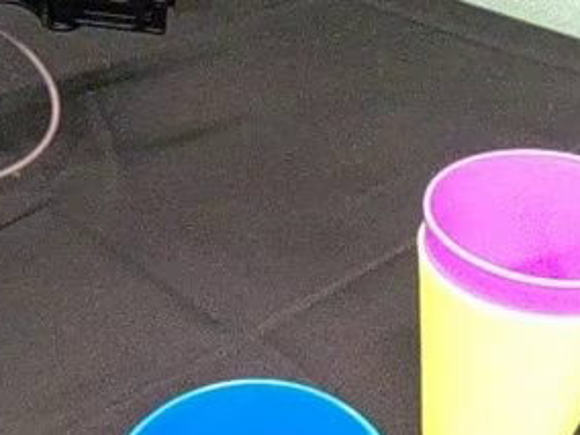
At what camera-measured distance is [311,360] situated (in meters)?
0.309

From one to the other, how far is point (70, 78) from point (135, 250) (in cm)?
20.1

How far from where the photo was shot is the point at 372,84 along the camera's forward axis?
1.674ft

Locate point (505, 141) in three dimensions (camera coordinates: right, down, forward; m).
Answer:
(0.113, -0.039, 0.450)

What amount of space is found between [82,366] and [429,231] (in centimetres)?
15.4

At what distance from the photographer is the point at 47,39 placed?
1.910ft

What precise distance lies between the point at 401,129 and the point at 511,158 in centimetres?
21.8

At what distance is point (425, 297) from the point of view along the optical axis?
0.232 meters

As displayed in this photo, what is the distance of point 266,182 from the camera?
0.417 metres

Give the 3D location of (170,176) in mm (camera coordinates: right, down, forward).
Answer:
(-63, -21, 424)

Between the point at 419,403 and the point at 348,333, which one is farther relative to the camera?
the point at 348,333

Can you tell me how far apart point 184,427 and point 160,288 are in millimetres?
176

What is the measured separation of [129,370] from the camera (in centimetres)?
30.4

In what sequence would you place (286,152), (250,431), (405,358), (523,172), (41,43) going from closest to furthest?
(250,431) < (523,172) < (405,358) < (286,152) < (41,43)

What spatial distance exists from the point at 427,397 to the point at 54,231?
0.209 meters

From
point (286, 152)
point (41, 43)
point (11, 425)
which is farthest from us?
point (41, 43)

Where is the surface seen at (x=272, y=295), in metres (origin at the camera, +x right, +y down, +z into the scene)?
(-0.008, 0.033, 0.342)

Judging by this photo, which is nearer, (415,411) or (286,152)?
(415,411)

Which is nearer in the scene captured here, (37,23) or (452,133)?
(452,133)

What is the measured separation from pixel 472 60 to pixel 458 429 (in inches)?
13.34

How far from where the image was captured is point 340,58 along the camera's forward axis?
0.543m

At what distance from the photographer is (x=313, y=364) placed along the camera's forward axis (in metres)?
0.307

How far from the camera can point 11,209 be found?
399 mm
